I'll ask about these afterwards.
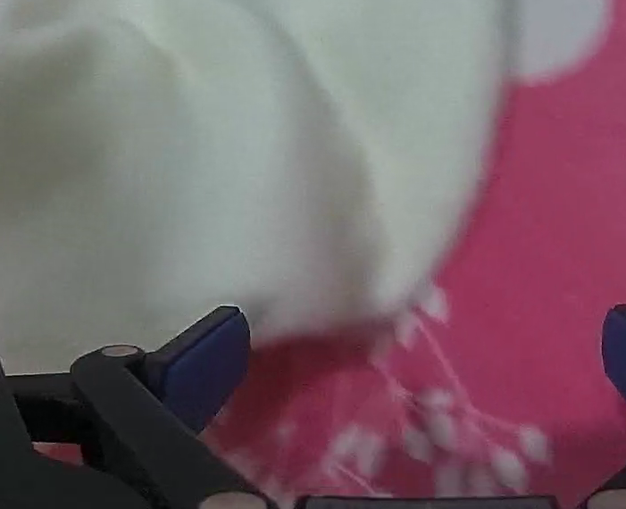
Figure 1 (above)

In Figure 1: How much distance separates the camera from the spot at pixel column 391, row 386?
0.313 m

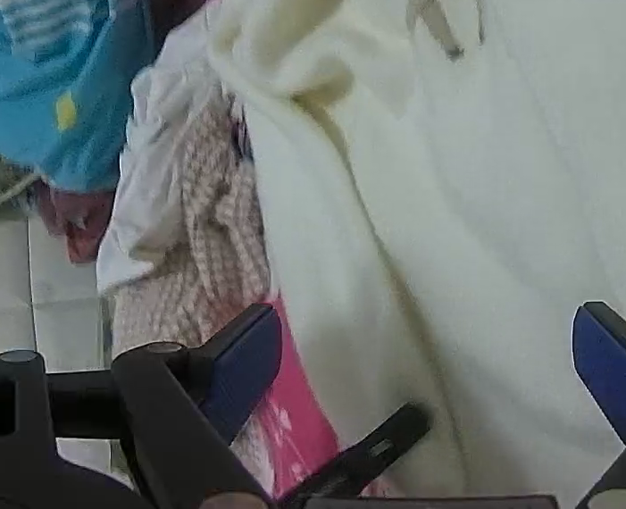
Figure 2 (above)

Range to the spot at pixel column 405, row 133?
0.351 m

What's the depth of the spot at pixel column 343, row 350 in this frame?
0.425 m

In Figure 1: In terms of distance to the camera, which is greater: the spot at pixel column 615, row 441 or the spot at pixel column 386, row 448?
the spot at pixel column 386, row 448

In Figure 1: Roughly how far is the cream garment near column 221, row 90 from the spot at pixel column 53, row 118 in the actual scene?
0.093 m

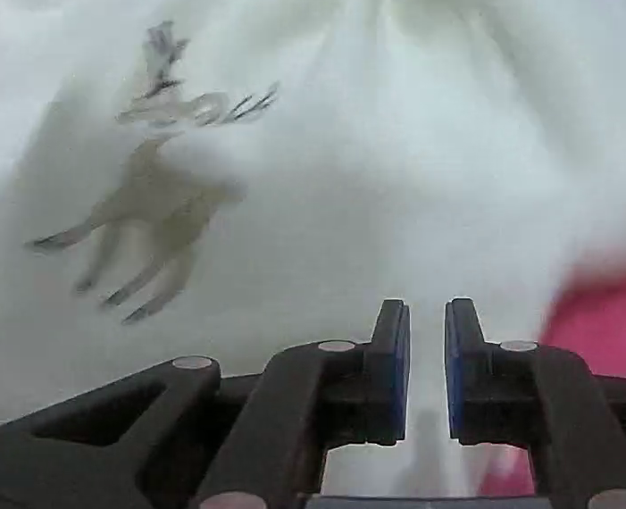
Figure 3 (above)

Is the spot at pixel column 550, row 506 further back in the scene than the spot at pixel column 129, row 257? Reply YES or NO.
NO

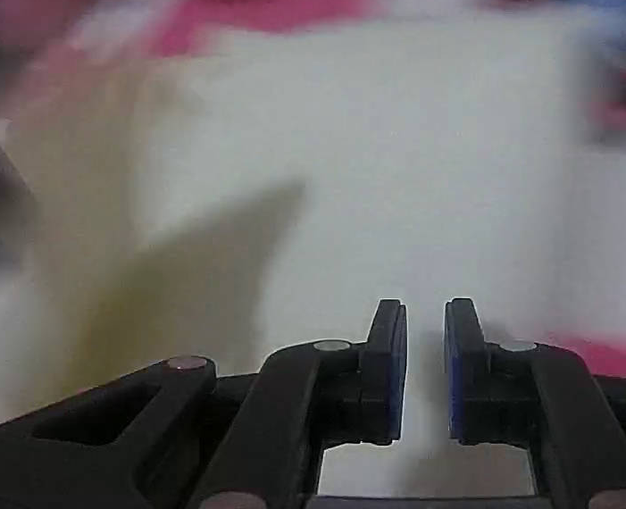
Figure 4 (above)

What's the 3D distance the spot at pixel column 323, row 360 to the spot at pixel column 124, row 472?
0.039 m

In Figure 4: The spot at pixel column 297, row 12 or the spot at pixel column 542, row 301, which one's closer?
the spot at pixel column 542, row 301

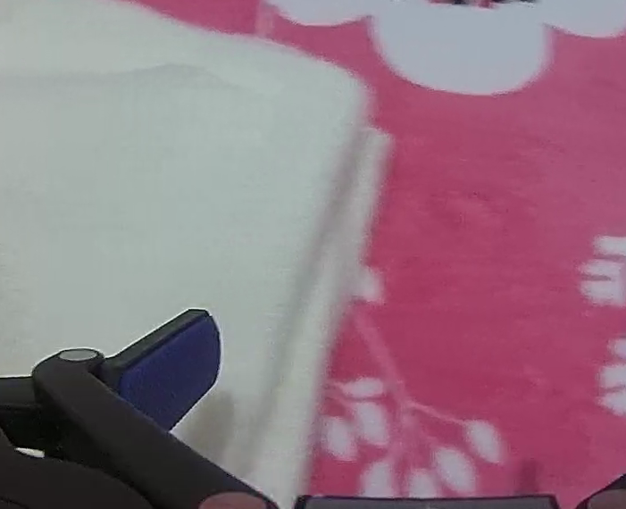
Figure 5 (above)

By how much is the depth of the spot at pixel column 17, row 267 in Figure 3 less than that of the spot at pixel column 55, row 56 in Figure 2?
0.451 m

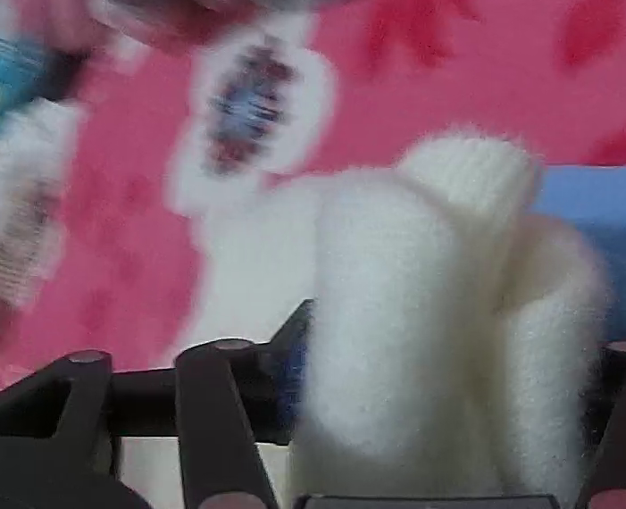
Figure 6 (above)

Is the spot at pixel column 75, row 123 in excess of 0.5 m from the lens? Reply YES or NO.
YES

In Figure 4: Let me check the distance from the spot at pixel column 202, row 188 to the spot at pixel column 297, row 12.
0.123 m

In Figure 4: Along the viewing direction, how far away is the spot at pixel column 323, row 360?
0.100 m

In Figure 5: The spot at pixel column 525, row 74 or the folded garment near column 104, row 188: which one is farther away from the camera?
the spot at pixel column 525, row 74

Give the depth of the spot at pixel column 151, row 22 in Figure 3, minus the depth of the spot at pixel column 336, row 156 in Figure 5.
0.159 m

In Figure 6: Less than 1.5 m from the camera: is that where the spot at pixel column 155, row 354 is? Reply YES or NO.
YES

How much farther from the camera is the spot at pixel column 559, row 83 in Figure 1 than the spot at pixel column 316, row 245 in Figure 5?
0.072 m

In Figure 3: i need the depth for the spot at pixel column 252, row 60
0.377 m

